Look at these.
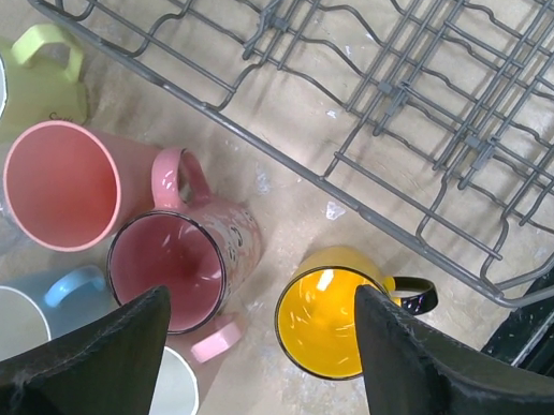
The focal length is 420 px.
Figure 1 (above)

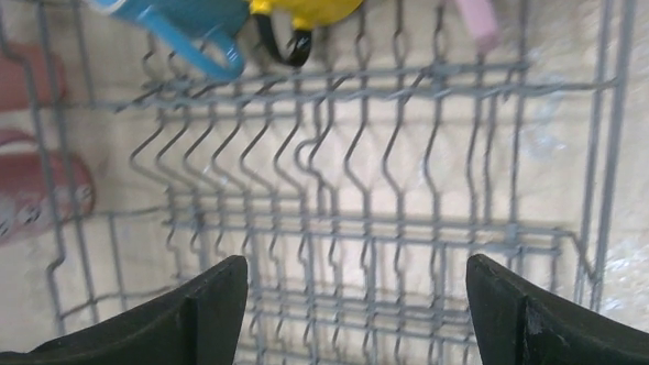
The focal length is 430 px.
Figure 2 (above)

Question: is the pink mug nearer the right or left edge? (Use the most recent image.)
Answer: left

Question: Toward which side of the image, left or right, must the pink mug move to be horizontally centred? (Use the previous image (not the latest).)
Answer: right

